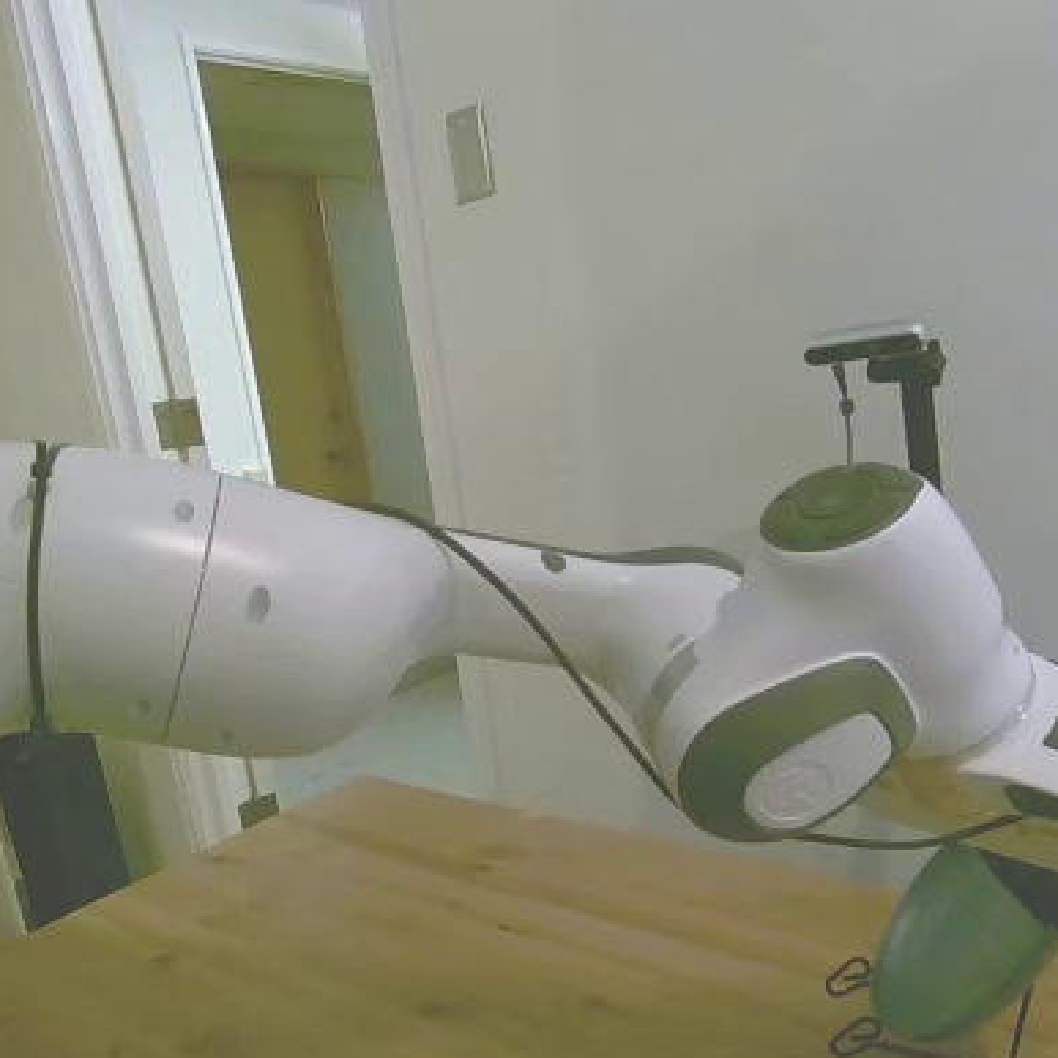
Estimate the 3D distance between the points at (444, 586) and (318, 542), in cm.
10.4
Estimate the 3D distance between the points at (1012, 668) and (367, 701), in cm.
29.6
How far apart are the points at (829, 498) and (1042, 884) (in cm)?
28.4
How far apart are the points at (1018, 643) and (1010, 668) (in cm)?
2.0
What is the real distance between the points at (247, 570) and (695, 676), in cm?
20.7
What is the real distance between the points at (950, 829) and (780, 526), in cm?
24.3
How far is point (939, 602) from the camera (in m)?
0.453
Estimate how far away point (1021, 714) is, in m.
0.496
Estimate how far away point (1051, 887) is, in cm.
59.4
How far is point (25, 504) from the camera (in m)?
0.361
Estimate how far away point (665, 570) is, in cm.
56.2
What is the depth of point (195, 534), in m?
0.377
